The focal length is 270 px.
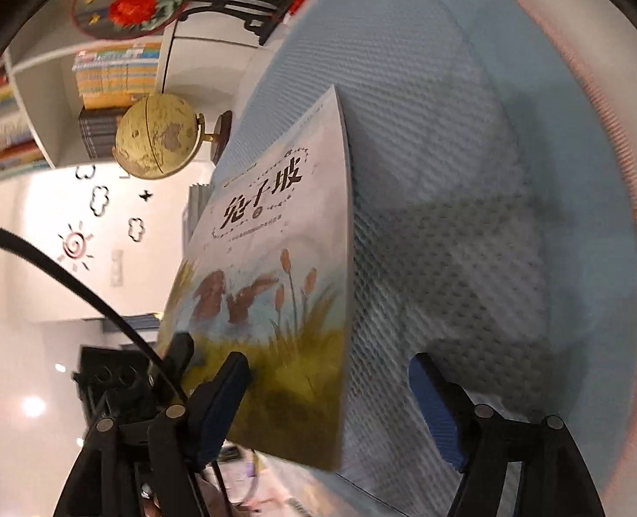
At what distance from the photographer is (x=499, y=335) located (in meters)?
0.078

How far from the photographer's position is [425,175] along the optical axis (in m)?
0.107

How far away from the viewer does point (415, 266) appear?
11.3 centimetres

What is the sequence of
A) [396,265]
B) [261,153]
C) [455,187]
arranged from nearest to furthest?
[455,187] < [396,265] < [261,153]

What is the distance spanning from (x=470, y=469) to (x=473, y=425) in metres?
0.018

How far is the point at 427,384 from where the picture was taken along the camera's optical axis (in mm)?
83

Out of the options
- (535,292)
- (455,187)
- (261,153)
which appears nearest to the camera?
(535,292)

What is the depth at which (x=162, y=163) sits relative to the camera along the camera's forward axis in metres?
0.458

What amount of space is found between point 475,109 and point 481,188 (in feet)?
0.112

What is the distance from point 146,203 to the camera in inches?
63.19

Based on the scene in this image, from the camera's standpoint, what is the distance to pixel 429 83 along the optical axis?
0.323 feet

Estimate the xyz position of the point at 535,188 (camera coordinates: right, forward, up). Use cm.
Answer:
(7.2, 6.6, 2.6)

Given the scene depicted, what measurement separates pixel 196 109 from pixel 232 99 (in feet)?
0.346

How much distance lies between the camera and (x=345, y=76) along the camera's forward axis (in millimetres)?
151

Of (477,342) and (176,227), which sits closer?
(477,342)

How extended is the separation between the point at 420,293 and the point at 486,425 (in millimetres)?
64

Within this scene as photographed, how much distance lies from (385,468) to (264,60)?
0.508 meters

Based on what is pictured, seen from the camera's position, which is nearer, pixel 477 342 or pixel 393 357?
pixel 477 342

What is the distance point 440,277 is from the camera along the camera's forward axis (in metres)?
0.101

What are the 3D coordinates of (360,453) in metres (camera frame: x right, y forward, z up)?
(0.027, 0.143, -0.130)

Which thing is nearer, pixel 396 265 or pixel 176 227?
pixel 396 265

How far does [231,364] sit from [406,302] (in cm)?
8.1

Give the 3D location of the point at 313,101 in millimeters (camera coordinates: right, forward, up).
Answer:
(-5, 186, 125)
